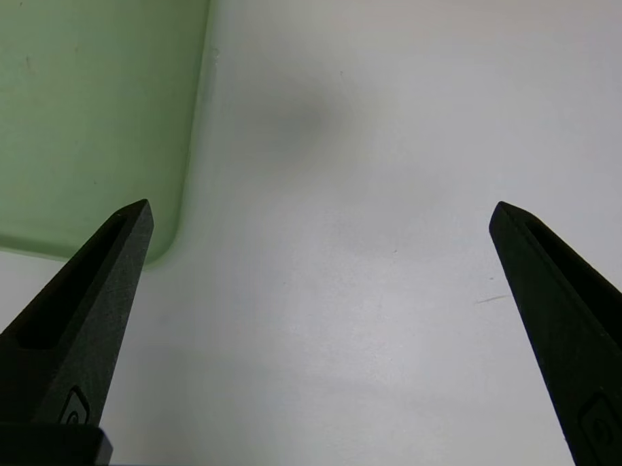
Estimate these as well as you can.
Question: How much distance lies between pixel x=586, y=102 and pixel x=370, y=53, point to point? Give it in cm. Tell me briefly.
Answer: From pixel x=586, y=102 to pixel x=370, y=53 it is 13.5 centimeters.

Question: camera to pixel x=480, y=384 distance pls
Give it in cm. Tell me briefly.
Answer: The camera sees pixel x=480, y=384 at a depth of 29.6 centimeters.

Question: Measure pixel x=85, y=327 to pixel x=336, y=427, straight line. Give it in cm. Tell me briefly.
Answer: Going straight from pixel x=85, y=327 to pixel x=336, y=427 covers 25.4 centimeters.

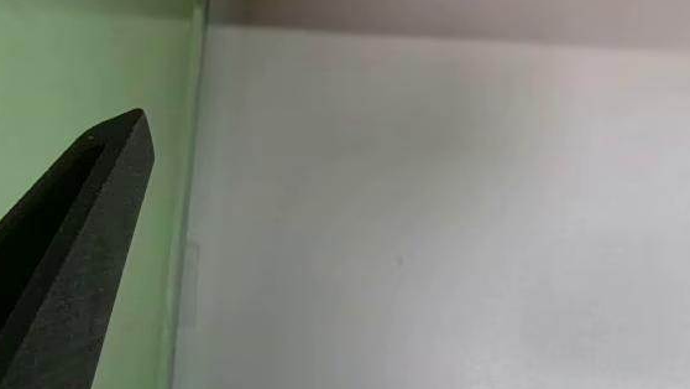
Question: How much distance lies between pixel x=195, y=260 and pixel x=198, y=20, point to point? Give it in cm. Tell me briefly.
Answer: From pixel x=195, y=260 to pixel x=198, y=20 it is 9.1 centimeters.

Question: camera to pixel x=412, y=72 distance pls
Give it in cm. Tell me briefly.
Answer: The camera sees pixel x=412, y=72 at a depth of 29.8 centimeters.

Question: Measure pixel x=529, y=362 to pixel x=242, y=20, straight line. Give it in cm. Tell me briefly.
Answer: Going straight from pixel x=529, y=362 to pixel x=242, y=20 covers 16.6 centimeters.

